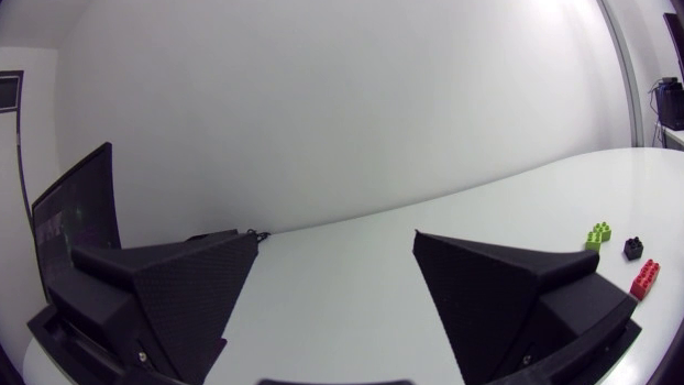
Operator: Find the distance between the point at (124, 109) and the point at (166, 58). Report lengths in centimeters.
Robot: 35.7 centimeters.
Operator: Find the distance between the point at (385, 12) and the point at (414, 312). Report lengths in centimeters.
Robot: 80.2 centimeters.
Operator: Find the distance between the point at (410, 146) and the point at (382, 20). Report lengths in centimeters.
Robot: 41.7 centimeters.
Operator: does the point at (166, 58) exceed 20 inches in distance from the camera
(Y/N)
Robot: Y.
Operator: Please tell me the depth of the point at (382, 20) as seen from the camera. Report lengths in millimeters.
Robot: 641 millimeters.
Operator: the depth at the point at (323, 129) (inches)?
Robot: 29.6 inches.
